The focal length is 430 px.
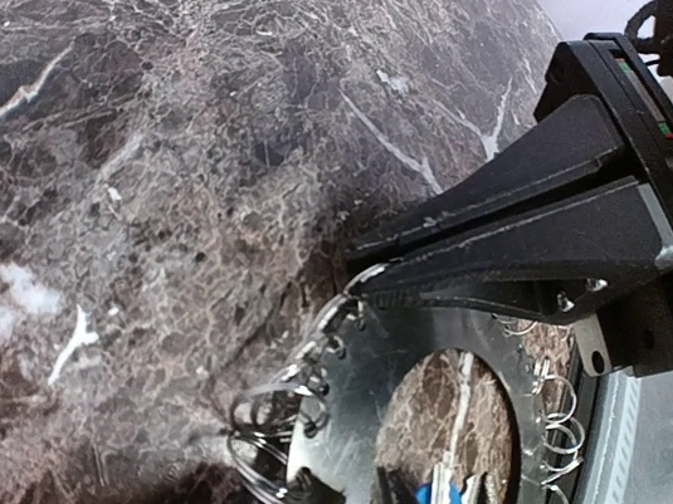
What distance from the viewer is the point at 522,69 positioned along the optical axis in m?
0.302

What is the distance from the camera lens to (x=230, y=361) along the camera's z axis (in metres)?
0.100

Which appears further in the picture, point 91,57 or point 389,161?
point 389,161

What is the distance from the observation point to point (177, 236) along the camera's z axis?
0.101 metres

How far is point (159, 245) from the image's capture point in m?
0.098

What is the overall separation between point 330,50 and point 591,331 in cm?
14.2

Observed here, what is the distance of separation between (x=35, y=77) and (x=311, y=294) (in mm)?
97

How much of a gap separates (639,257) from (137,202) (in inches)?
4.69

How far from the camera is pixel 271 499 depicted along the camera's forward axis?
8.9 cm

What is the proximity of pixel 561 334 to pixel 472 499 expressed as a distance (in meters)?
0.112

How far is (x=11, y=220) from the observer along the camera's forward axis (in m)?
0.077

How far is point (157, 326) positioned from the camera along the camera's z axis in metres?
0.092

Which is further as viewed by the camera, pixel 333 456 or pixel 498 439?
pixel 498 439

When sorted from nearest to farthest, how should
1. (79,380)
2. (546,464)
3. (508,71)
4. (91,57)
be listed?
(79,380), (91,57), (546,464), (508,71)

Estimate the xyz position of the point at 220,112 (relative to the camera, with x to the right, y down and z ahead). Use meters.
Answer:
(-0.034, -0.041, 0.120)

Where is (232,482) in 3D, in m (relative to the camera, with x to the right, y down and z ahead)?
(-0.024, 0.055, 0.090)

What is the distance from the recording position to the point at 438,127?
0.617 ft

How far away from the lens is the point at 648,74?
101mm

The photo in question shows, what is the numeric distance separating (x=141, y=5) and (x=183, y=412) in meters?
0.121

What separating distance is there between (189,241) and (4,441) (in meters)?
0.065

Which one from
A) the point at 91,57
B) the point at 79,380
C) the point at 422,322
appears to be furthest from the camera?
the point at 422,322

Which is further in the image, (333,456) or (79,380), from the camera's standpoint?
(333,456)

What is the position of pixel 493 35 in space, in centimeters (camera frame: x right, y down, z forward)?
(12.2, -16.5, 28.8)
